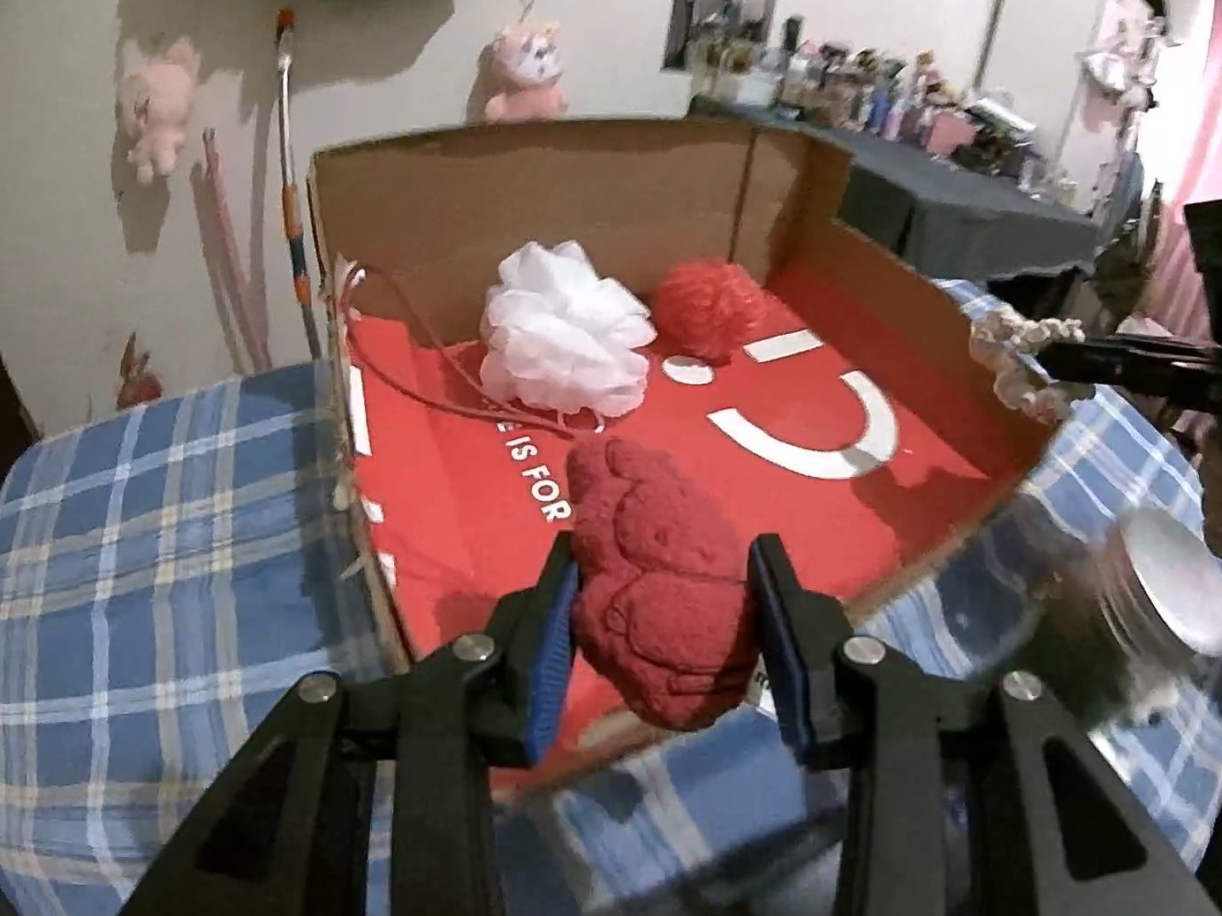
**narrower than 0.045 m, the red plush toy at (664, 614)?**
yes

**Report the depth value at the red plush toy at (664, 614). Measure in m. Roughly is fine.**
0.09 m

